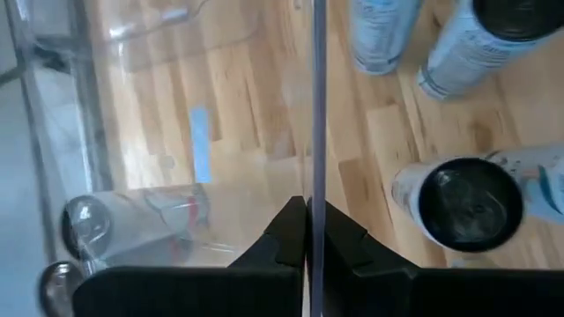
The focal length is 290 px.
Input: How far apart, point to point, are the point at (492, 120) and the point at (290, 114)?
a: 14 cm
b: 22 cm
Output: b: 22 cm
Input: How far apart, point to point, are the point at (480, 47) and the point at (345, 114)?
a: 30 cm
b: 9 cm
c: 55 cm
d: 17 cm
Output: d: 17 cm
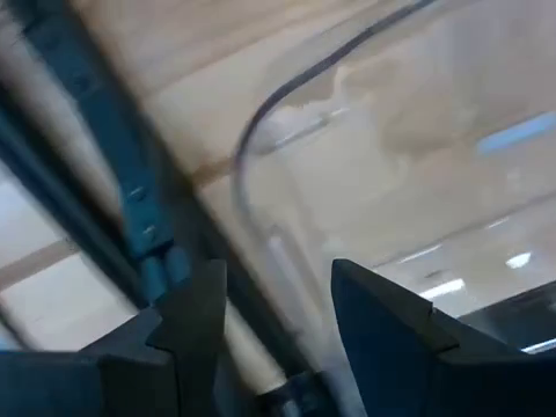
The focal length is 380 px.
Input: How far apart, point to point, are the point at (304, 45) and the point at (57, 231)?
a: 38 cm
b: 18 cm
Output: b: 18 cm
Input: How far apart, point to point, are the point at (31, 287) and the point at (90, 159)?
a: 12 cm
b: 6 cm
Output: a: 12 cm
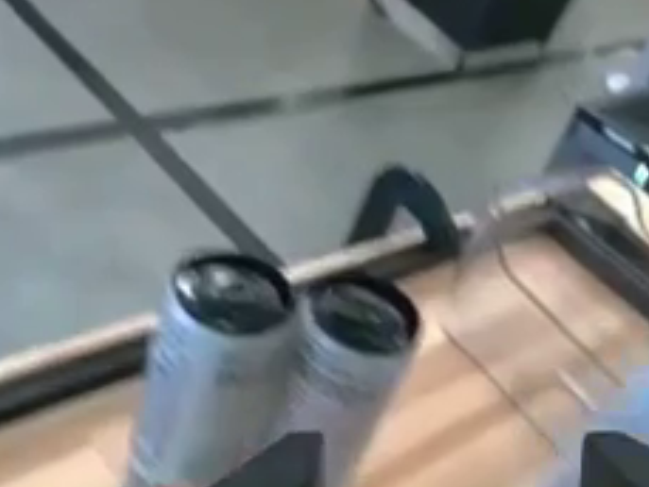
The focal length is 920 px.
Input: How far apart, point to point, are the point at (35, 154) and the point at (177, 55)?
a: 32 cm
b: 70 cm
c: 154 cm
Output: b: 70 cm
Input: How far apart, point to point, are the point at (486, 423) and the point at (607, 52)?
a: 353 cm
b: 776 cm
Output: a: 353 cm
